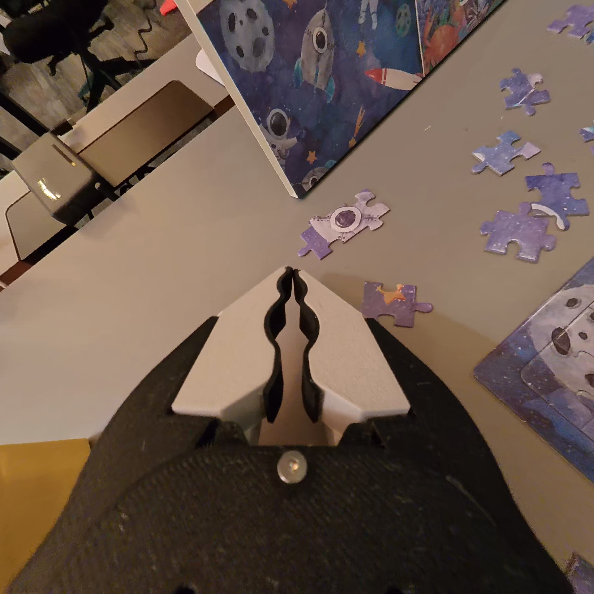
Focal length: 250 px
The range from the camera to point 187,373 is 7.4 cm.
The range from the camera to point 288,574 is 3.8 cm.
The range from the camera to point 365,225 is 17.9 cm.
The range from the camera to point 52,372 is 19.9 cm.
The range from the camera to point 90,269 is 22.8 cm.
